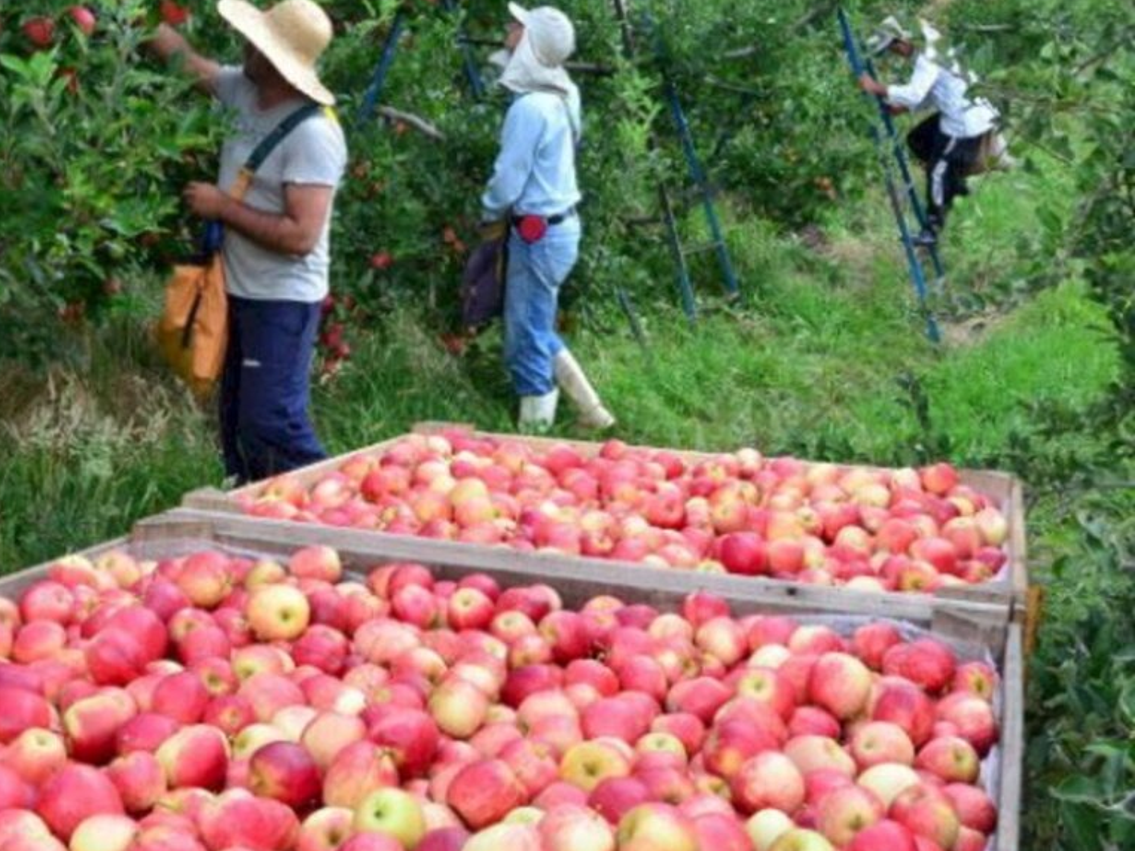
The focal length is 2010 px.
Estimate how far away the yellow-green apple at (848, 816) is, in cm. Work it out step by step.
Endpoints: (822, 833), (871, 793)
True size ≈ 8.1 cm
Apparent size = √((871 − 822)² + (833 − 793)²) = 63 px
Depth = focal length × true size / apparent size = 2010 × 8.1 / 63 = 258.4 cm
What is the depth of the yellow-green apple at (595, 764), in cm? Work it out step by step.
Endpoints: (559, 766), (632, 765)
True size ≈ 9.7 cm
Apparent size = √((632 − 559)² + (766 − 765)²) = 73 px
Depth = focal length × true size / apparent size = 2010 × 9.7 / 73 = 267.1 cm
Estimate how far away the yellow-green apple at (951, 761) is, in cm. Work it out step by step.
Endpoints: (915, 758), (979, 758)
True size ≈ 8.9 cm
Apparent size = 979 − 915 = 64 px
Depth = focal length × true size / apparent size = 2010 × 8.9 / 64 = 279.5 cm
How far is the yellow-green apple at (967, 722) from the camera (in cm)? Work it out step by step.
Endpoints: (944, 697), (995, 741)
True size ≈ 9.7 cm
Apparent size = √((995 − 944)² + (741 − 697)²) = 67 px
Depth = focal length × true size / apparent size = 2010 × 9.7 / 67 = 291.0 cm
